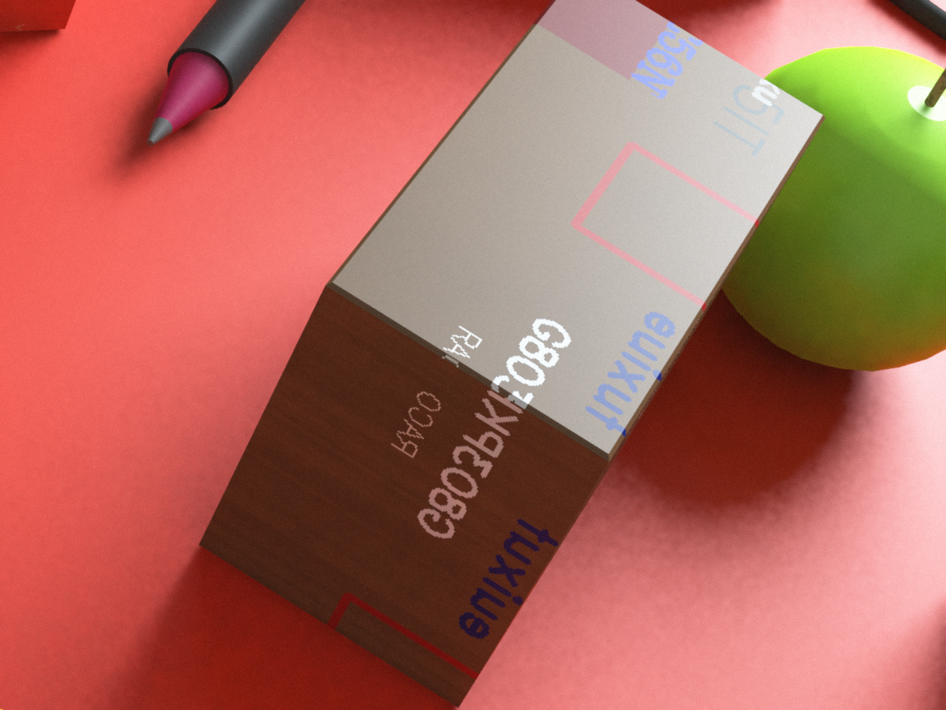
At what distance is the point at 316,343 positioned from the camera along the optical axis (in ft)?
1.929

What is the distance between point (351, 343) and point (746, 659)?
12.8 centimetres

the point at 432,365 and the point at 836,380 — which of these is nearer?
the point at 432,365

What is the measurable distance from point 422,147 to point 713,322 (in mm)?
76

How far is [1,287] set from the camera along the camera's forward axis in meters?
0.658

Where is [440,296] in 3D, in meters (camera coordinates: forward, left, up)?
(0.587, 0.006, 0.011)

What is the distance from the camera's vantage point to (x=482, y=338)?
22.98 inches

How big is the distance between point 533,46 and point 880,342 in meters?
0.111

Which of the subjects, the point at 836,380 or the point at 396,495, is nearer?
the point at 396,495

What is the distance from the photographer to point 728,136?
647mm

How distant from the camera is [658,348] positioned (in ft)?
1.964

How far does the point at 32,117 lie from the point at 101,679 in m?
0.146

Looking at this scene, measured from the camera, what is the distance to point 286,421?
60.2 cm

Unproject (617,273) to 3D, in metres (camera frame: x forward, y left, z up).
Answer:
(0.608, -0.027, 0.015)

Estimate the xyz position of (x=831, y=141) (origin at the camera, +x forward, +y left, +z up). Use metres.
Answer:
(0.689, -0.076, 0.045)

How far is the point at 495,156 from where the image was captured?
618 millimetres

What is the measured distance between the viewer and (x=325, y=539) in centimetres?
61.6

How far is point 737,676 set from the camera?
660 millimetres

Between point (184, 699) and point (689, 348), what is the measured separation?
0.167 meters

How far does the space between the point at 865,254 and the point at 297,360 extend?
0.150m
